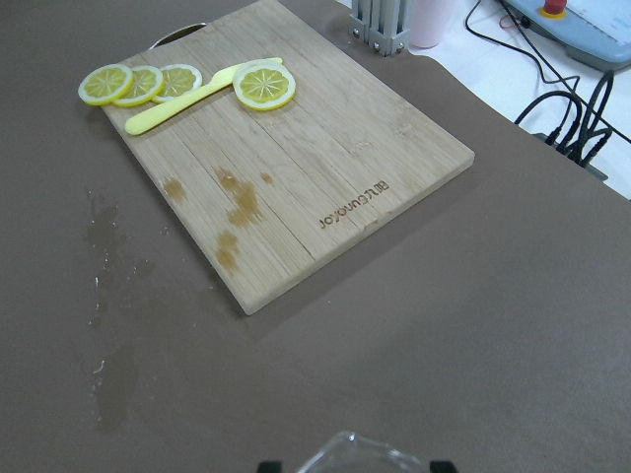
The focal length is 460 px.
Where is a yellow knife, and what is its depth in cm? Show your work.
Pixel: (159, 113)
Edges: (126, 130), (234, 73)
Size in the image = √((234 - 126)² + (130 - 73)²) = 122 px
True size ≈ 12.0 cm
Distance = focal length × true size / size in the image = 460 × 12.0 / 122 = 45.2 cm
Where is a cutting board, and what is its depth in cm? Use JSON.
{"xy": [274, 191], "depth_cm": 38.5}
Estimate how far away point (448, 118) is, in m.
0.443
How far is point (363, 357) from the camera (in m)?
0.322
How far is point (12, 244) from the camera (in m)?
0.388
